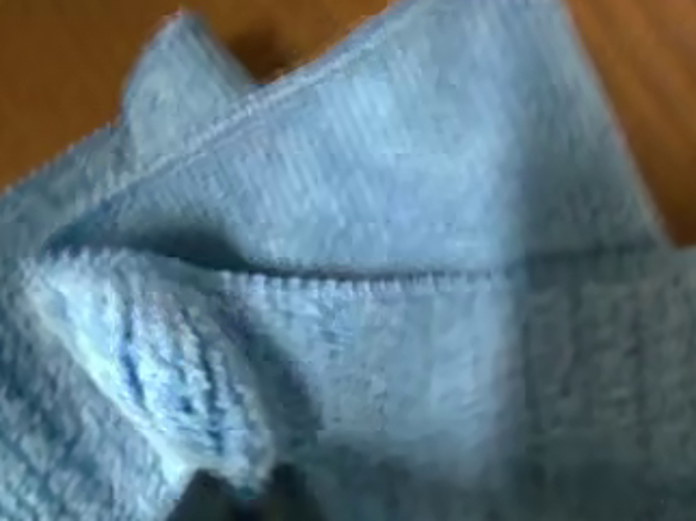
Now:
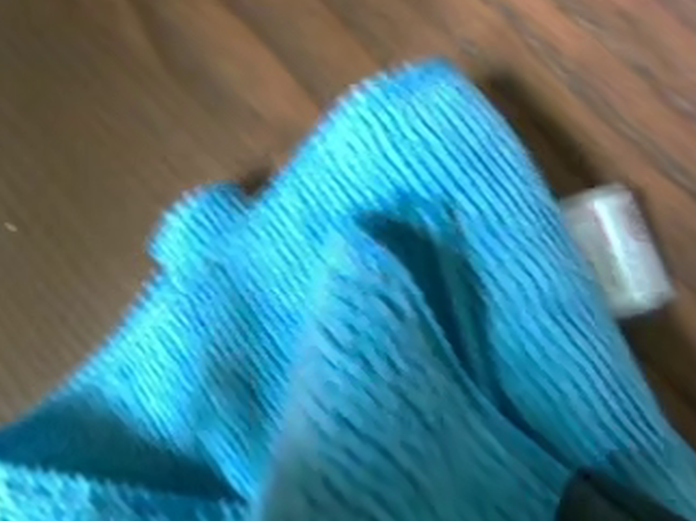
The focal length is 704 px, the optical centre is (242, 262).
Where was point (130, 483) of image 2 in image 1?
[187, 255]
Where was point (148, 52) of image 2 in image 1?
out of view
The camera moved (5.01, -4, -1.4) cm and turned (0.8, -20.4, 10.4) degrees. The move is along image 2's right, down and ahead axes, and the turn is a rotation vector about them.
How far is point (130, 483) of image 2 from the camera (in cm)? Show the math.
Same point in image 1: (187, 255)
Lens distortion: small
With the camera's turn undone = (187, 255) rotated by (-0.8, 20.4, -10.4) degrees = (442, 252)
Parallax in x = 442 - 130 = 312 px
Pixels from centre = 442 - 242 = 200 px
Depth = (focal length · move right - pixels from centre · move ahead) / parallax = (704 · 5.01 - 200 · (-1.4)) / 312 = (3527.04 - (-280)) / 312 = 3807.04 / 312 = 12.2 cm
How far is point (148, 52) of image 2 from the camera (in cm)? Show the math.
Same point in image 1: out of view, so can't triangulate
Depth ≈ 16.4 cm
